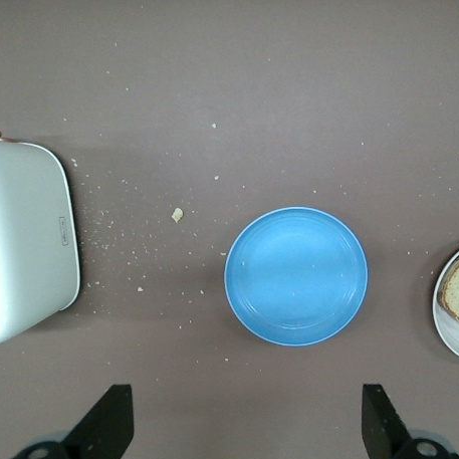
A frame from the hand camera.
Reading the photo left to right like a line of English text, do you come to the toaster after or before the photo's centre? Return JSON.
Answer: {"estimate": "before"}
Measuring the gap starting at the toaster and ending at the gripper, which direction would the ruler point, from the camera's view, left or right? Return JSON.
Answer: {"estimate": "right"}
